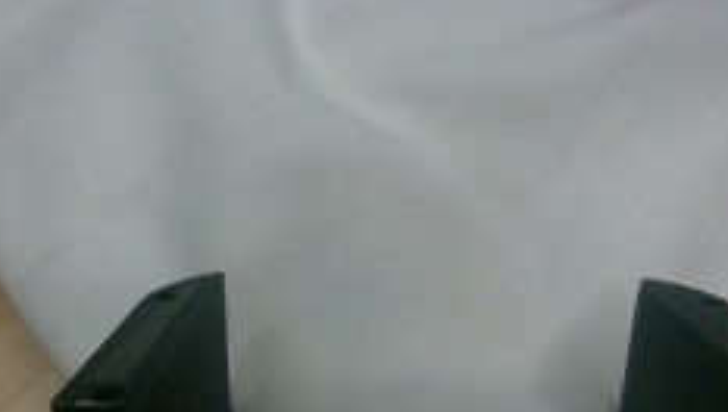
(1) For this image, determine the depth of the surface at x=276, y=42. Measure in inches.
Solution: 5.1
(2) What distance separates the surface at x=645, y=60 from the camera in inches?
Solution: 5.0
(3) how far away is the surface at x=454, y=232 from the camera in this shot
Measure in inches.
Solution: 4.1
